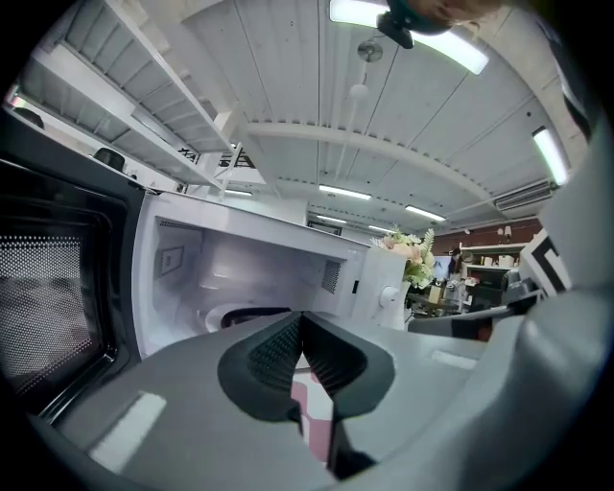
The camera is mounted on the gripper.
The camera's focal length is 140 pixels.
### Checking: how far is the round white plate near (212, 315) from my camera right now, in metres?
0.2m

### Work out which of point (360, 143) and point (381, 163) is closer to the camera.
Point (360, 143)

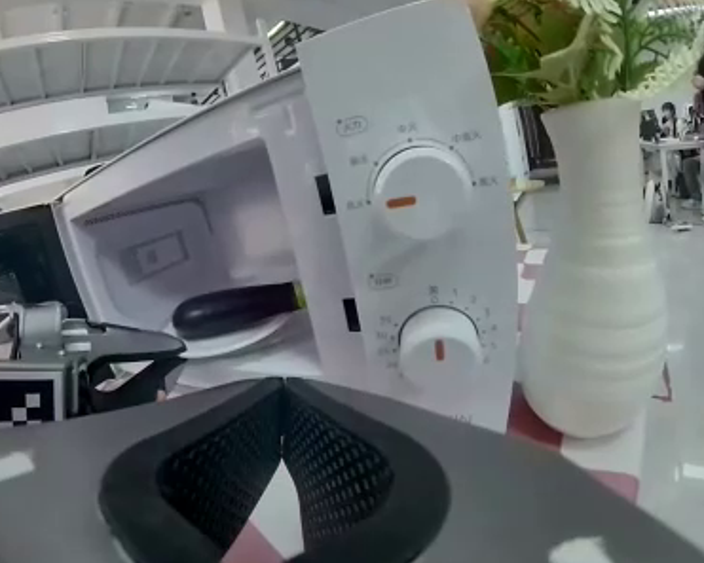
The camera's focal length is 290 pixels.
### Checking: how far is point (389, 27) from my camera right now, in metres?
0.1m

### Work out which of the dark purple eggplant near (236, 308) and point (427, 290) is closer to the camera.
Point (427, 290)

